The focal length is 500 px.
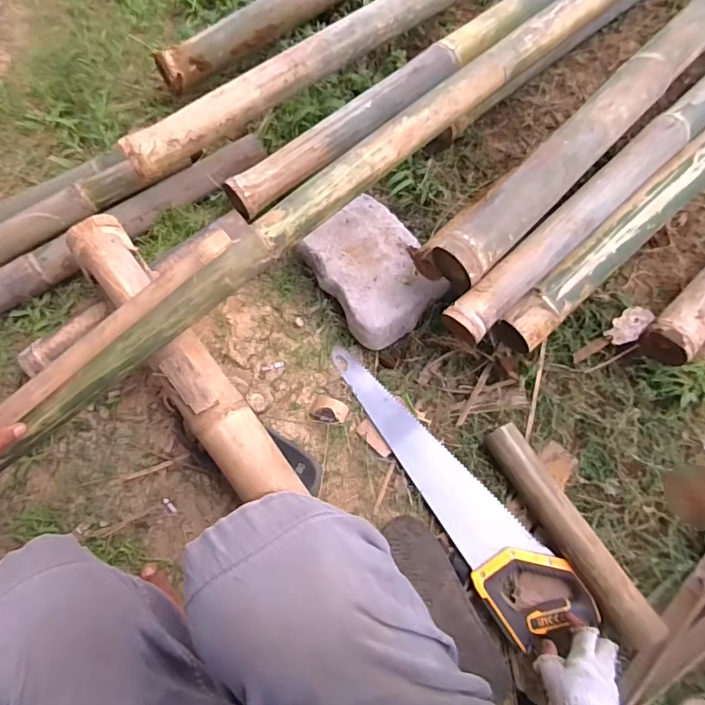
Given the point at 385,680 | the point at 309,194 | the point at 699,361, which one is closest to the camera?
the point at 385,680

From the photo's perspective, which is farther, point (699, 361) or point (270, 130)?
point (270, 130)

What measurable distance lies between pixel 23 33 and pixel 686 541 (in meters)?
1.72

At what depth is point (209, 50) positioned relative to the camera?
101.9 centimetres

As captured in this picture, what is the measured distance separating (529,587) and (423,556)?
0.18 meters

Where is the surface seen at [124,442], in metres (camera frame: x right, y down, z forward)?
(-0.401, 0.159, 0.868)

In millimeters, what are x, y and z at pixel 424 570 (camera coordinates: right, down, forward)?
(110, 333, 754)

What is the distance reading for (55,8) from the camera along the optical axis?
1181mm

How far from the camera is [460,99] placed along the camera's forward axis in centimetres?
78.7

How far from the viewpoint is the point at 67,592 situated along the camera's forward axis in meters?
0.36

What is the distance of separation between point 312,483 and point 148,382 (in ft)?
1.14

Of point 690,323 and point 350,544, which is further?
point 690,323

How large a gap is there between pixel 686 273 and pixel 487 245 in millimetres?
405

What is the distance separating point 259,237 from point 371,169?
0.20 metres

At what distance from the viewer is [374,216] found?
92.6 cm

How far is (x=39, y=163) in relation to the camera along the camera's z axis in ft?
3.47

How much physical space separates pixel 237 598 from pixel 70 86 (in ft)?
4.08

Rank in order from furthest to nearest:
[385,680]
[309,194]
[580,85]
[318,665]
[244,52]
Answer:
[244,52]
[580,85]
[309,194]
[385,680]
[318,665]

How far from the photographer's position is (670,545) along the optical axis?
74.4 centimetres

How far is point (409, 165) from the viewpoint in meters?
0.97

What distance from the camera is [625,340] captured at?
0.82m

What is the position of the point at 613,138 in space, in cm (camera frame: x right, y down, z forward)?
(40.7, -33.3, 77.1)
